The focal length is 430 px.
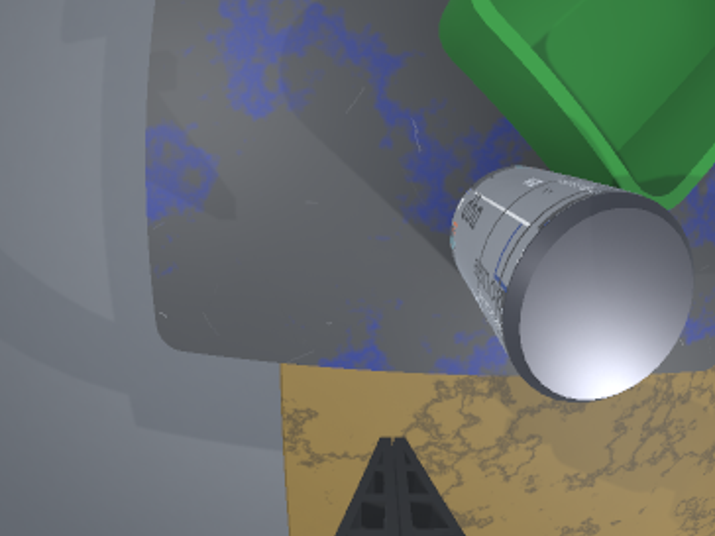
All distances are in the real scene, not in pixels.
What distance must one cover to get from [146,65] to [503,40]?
106.3cm

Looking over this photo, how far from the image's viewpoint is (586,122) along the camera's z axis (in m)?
0.135

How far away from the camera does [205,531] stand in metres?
1.383

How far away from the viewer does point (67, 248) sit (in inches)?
41.90

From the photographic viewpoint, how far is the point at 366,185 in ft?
0.720

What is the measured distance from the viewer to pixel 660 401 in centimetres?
25.4

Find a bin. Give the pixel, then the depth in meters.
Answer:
[629,30], 0.182 meters

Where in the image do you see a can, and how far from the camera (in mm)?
(574, 279), 116 mm

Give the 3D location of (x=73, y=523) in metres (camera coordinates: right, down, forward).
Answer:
(-1.341, 1.192, 1.474)

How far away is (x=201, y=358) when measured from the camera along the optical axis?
1141mm

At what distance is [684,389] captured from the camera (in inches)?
9.88

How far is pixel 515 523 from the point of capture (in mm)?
292

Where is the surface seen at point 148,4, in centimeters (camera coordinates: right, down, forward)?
(-53.4, -66.0, 86.2)

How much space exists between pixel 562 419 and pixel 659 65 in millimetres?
234
